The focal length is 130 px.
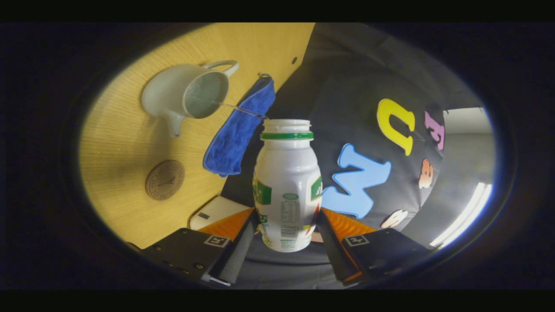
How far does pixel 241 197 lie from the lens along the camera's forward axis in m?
0.465

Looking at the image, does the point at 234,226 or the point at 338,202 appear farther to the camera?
the point at 338,202

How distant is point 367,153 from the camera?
1.552 ft

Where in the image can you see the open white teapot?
[190, 95]

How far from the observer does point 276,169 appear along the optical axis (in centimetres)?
9.4

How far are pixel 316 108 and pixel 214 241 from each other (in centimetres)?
56.5

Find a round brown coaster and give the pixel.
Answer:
(165, 179)

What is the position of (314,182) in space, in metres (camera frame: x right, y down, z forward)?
(0.029, 0.023, 0.098)

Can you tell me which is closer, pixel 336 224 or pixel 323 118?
pixel 336 224

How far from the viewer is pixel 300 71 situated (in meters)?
0.490

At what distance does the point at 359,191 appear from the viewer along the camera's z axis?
0.474 m

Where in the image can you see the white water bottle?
(287, 182)

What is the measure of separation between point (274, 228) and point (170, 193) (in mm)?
217

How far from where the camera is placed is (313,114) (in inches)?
19.55

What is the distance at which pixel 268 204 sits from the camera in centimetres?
9.9

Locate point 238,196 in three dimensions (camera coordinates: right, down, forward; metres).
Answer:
(-0.149, 0.170, 0.466)

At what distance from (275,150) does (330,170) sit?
448 millimetres

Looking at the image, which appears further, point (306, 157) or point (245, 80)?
point (245, 80)

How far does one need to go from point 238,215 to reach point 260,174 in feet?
0.186

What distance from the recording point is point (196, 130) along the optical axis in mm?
197
